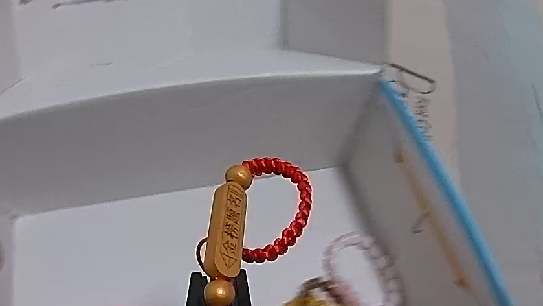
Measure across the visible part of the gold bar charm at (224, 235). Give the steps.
Physical size: about 2.7 cm
Opposite edges: (220, 276), (230, 181)
Apparent size = sqrt((230 - 220)^2 + (276 - 181)^2) = 96 px
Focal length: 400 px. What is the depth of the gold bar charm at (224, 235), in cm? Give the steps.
Depth = focal length * physical size / apparent size = 400 * 2.7 / 96 = 11.2 cm
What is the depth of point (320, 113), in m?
0.321
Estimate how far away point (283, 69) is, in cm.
29.1
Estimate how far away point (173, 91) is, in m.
0.273
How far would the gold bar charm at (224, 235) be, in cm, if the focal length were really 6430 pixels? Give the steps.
Depth = focal length * physical size / apparent size = 6430 * 2.7 / 96 = 180.8 cm
